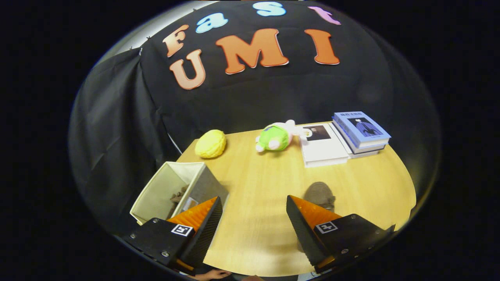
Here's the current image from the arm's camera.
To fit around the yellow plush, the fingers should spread 0.148 m.
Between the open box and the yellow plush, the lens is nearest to the open box.
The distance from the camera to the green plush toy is 0.446 m.
